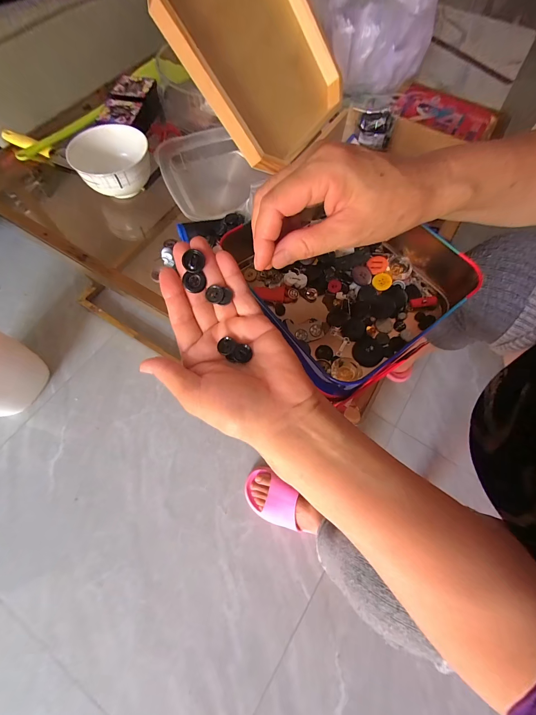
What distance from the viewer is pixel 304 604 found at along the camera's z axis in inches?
23.74

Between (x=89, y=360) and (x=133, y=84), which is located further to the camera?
(x=89, y=360)

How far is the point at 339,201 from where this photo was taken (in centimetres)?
18.6

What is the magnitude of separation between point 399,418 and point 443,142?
604mm

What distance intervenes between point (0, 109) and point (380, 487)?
4.203 ft

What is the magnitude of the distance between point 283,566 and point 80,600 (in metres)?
0.435

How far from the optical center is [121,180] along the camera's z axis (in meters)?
0.447

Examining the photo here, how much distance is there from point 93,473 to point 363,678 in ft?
2.404

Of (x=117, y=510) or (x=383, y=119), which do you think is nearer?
(x=383, y=119)

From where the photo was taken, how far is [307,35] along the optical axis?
450 mm

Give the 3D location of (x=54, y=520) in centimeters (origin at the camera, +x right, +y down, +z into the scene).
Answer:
(-49.3, 37.5, 65.6)

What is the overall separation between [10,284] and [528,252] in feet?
4.317

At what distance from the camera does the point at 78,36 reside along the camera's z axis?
0.848 meters

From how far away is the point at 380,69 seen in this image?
1.938 ft

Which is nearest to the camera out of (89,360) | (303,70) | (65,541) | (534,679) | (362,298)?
(534,679)

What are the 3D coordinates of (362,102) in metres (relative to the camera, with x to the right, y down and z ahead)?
(0.201, -0.539, 0.602)

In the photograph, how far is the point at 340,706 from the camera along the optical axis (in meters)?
0.552

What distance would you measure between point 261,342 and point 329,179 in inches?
4.46

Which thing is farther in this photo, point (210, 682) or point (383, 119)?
point (210, 682)

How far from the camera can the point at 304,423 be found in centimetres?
18.8

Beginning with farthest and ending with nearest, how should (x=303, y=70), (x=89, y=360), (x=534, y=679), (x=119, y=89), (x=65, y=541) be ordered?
(x=89, y=360)
(x=65, y=541)
(x=119, y=89)
(x=303, y=70)
(x=534, y=679)

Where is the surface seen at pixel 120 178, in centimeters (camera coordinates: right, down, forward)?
(-23.0, -27.9, 44.3)

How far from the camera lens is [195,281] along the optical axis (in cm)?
22.0
